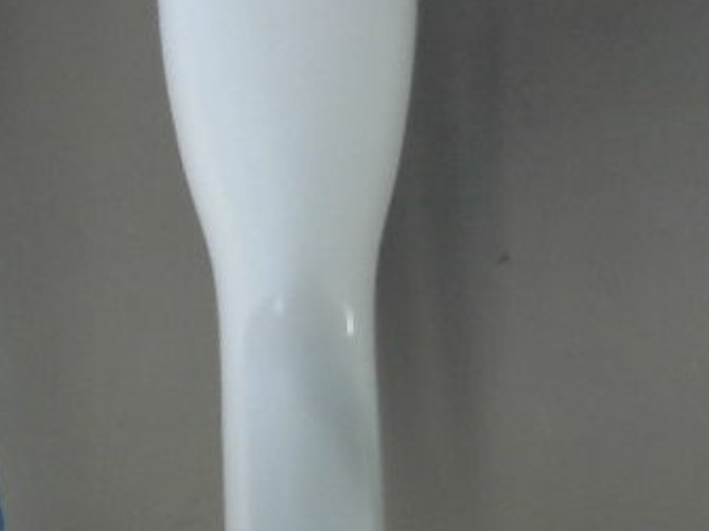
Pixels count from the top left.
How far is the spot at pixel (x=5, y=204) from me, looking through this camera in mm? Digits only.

243

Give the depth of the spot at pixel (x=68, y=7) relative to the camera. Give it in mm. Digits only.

238

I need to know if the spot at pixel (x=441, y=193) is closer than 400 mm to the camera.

yes

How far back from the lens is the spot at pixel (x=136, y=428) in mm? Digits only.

265

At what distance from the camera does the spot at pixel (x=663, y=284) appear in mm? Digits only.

297

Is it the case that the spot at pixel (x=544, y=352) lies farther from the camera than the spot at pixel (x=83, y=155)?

yes

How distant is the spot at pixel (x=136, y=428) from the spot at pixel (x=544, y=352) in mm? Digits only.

120

